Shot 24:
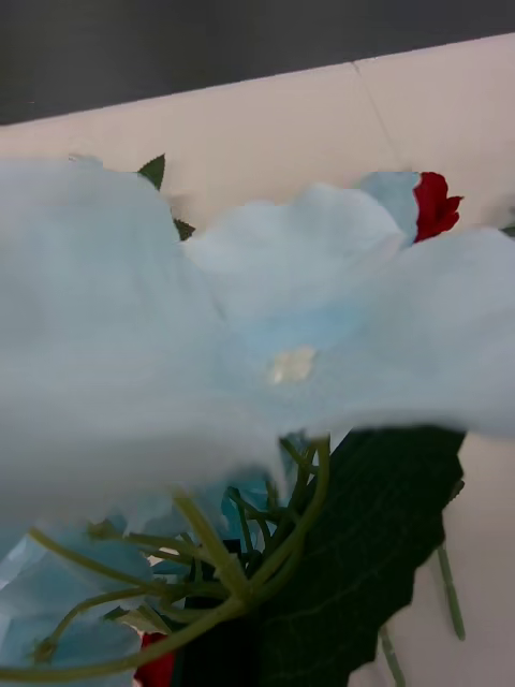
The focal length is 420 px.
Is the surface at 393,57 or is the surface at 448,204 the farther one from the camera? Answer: surface at 393,57
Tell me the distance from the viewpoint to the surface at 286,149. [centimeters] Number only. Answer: 37.1
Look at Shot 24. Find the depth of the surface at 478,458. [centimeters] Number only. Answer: 30.0
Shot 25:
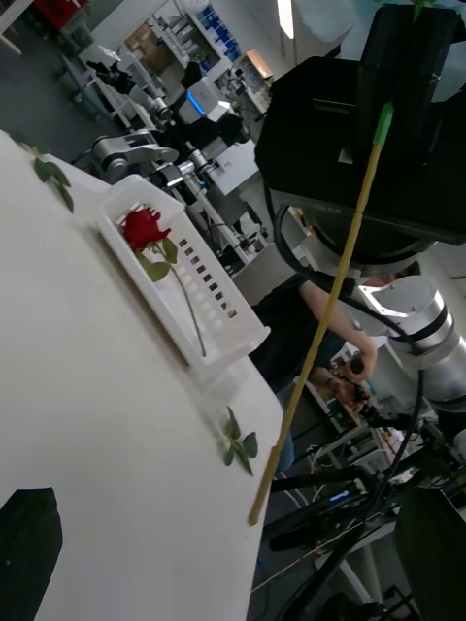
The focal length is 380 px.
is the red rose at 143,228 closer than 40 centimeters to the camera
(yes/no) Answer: No.
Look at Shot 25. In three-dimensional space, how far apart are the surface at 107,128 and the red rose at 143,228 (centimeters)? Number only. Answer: 512.9
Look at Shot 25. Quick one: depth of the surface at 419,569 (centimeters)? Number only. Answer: 8.9
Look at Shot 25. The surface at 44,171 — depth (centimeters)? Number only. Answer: 62.1
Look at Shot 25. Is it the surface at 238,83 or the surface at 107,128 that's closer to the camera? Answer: surface at 238,83
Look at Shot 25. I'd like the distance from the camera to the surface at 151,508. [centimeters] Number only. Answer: 36.8
